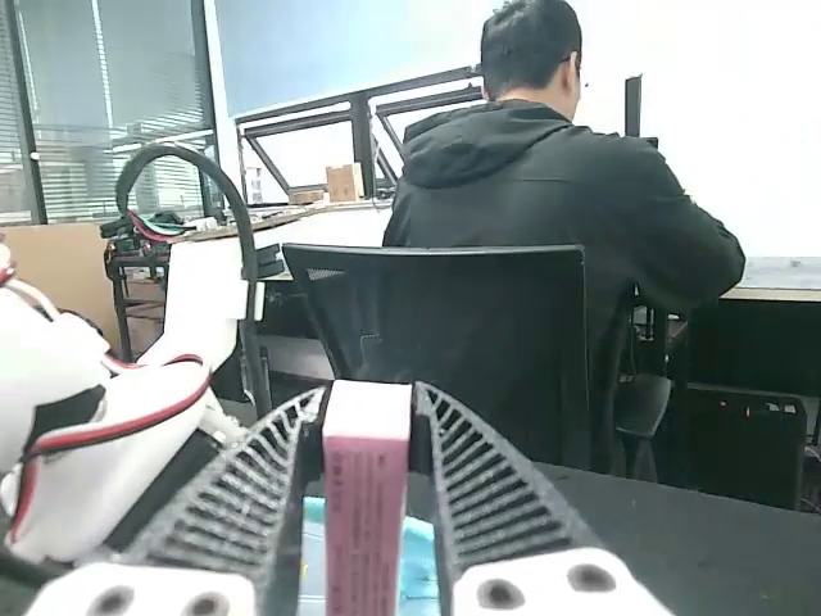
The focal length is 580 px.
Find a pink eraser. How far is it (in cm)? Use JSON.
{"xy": [366, 502], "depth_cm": 12.7}
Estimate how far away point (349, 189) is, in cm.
260.1
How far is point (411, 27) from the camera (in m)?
2.643
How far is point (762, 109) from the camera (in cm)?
164.5
